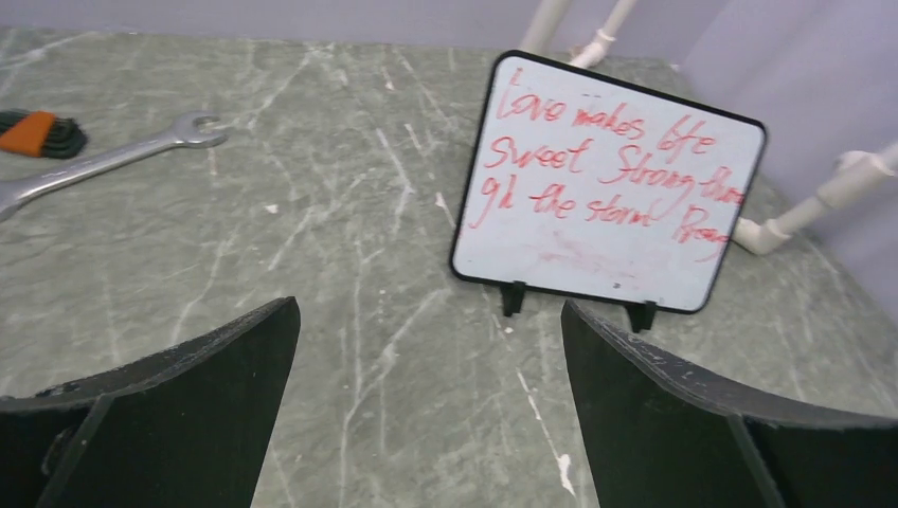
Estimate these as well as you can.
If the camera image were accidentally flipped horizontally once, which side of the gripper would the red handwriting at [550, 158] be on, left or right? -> left
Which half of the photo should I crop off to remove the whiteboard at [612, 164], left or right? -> right
